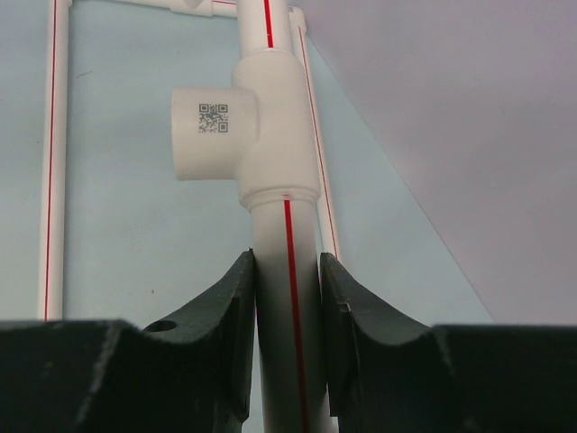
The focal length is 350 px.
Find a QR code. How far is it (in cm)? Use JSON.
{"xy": [213, 115], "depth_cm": 14.5}
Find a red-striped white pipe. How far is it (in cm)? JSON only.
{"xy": [50, 270], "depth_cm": 44.5}
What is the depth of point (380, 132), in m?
0.651
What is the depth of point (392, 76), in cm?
57.1
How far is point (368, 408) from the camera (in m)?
0.063
